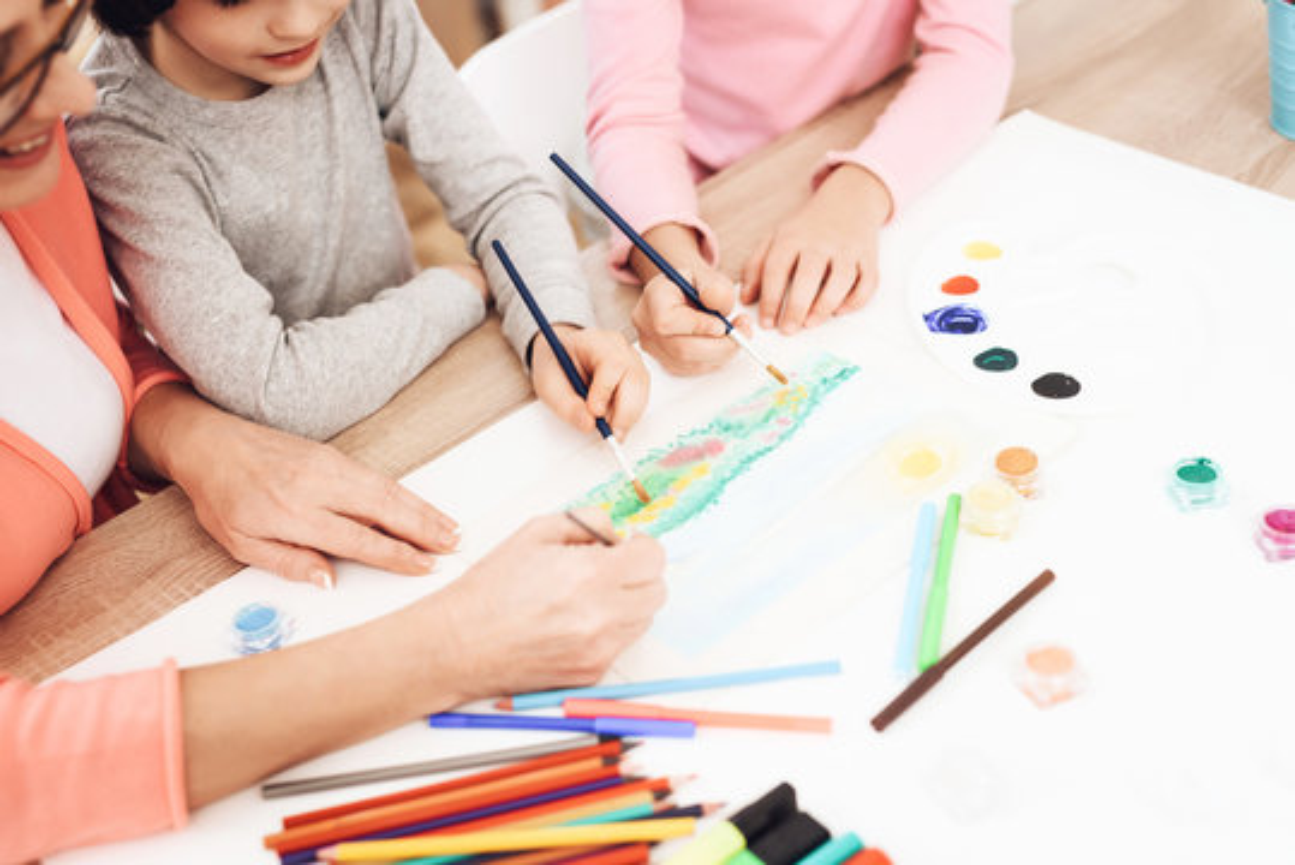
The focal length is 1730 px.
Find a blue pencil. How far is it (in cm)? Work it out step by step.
Position in the image: (671, 685)
Endpoints: (498, 705), (839, 666)
Span in the image = sqrt((839 - 498)**2 + (705 - 666)**2) = 343 px
Actual span ~ 16.7 cm
Depth = focal length * actual span / span in the image = 1730 * 16.7 / 343 = 84.2 cm
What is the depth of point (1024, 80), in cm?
127.7
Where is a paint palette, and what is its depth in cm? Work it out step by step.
Position in the image: (1060, 315)
Endpoints: (909, 289), (1202, 339)
Span in the image = sqrt((1202 - 909)**2 + (339 - 289)**2) = 297 px
Actual span ~ 17.7 cm
Depth = focal length * actual span / span in the image = 1730 * 17.7 / 297 = 103.1 cm
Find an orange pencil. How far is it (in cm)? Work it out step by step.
Position in the image: (436, 806)
Endpoints: (265, 844), (618, 767)
Span in the image = sqrt((618 - 265)**2 + (844 - 767)**2) = 361 px
Actual span ~ 16.5 cm
Depth = focal length * actual span / span in the image = 1730 * 16.5 / 361 = 79.1 cm
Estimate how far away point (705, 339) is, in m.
1.019
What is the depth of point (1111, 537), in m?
0.875
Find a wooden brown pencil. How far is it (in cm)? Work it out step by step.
Position in the image: (959, 652)
Endpoints: (873, 726), (1051, 573)
Span in the image = sqrt((1051 - 873)**2 + (726 - 573)**2) = 235 px
Actual span ~ 11.0 cm
Depth = focal length * actual span / span in the image = 1730 * 11.0 / 235 = 81.0 cm
